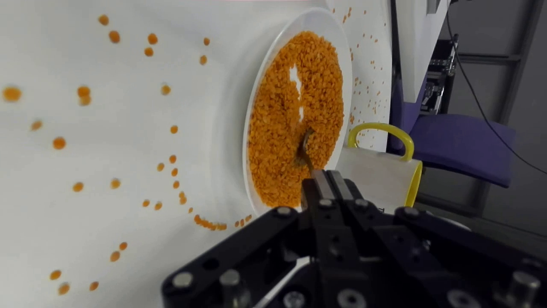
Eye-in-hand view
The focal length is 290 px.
When you look at this picture and think about how far things are from the camera, which would you say is nearer, pixel (304, 163) or pixel (63, 15)?
pixel (63, 15)
Straight-line distance, pixel (207, 62) to pixel (430, 193)?
274.6 cm
Tell me the distance between pixel (262, 116) and pixel (304, 163).
8.2 cm
Pixel (518, 237): more than 500 cm from the lens or not? True or false?
false
Pixel (207, 62) is how far from the camera?
16.8 cm
How far apart are pixel (63, 15) and pixel (153, 225) in real space, point to point?
10.6 cm
